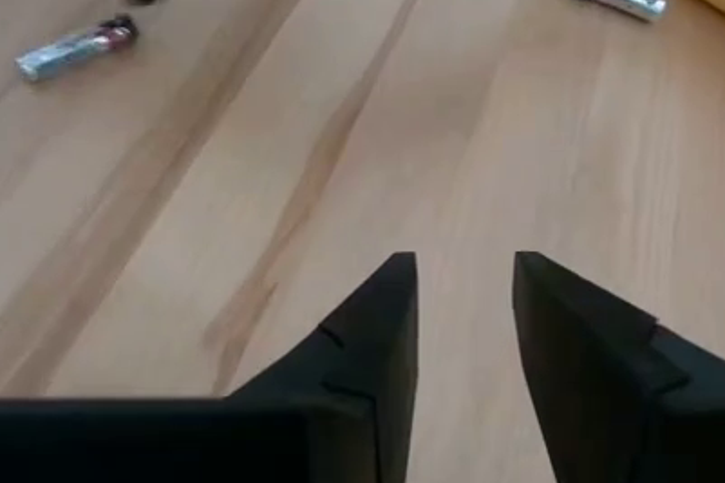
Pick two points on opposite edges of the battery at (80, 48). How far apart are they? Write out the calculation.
Real size: about 4.5 cm
Edges: (22, 73), (137, 25)
Size in the image = sqrt((137 - 22)^2 + (73 - 25)^2) = 125 px
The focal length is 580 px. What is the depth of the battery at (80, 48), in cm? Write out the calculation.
Depth = focal length * real size / size in the image = 580 * 4.5 / 125 = 20.9 cm
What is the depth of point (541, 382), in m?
0.088
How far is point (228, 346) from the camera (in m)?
0.184
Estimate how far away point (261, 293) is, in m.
0.194
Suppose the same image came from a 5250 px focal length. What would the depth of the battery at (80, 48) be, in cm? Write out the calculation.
Depth = focal length * real size / size in the image = 5250 * 4.5 / 125 = 189.0 cm
